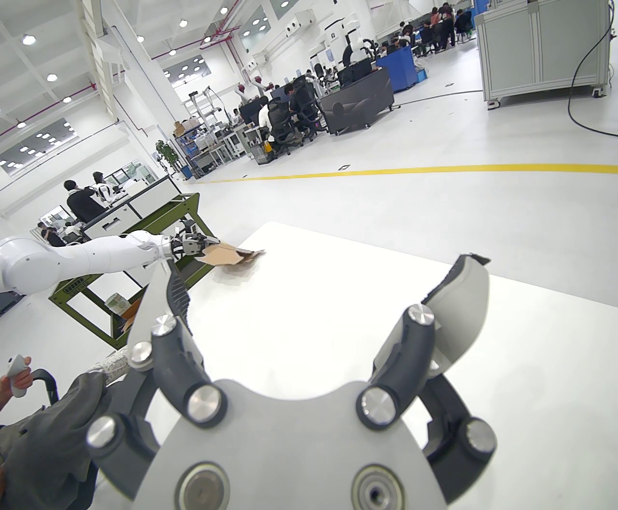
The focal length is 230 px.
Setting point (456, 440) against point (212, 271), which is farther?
point (212, 271)

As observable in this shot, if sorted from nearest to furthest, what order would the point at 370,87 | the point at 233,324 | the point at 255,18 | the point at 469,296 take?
1. the point at 469,296
2. the point at 233,324
3. the point at 370,87
4. the point at 255,18

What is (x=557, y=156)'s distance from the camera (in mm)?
1302

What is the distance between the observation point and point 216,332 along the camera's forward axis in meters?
0.523

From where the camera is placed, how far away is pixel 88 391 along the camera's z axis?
1.697ft

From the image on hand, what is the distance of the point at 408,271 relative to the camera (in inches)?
16.98

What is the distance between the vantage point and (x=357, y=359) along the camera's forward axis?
34.9 centimetres

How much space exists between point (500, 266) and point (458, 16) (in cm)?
465.5

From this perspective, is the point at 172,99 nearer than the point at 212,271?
No

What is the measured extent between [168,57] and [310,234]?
5.642 metres

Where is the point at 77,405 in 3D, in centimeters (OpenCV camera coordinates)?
(-53.9, 38.8, 47.4)

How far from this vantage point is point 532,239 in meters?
1.020

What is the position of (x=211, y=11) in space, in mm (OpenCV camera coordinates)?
(-1824, -4329, 4068)

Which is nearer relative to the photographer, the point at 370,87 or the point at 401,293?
the point at 401,293

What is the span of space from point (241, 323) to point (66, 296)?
70.1cm

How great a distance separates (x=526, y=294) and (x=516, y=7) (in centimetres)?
197.0

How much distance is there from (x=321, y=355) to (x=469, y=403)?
0.210m

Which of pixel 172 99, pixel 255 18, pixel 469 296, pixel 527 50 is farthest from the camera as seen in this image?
pixel 255 18

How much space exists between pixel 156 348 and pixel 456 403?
10.5 centimetres

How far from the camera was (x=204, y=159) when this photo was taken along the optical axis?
3832 mm

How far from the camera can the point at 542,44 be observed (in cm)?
124.0

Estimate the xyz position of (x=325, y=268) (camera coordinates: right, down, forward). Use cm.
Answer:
(4.3, 6.5, 53.9)

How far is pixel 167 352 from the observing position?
0.072 m
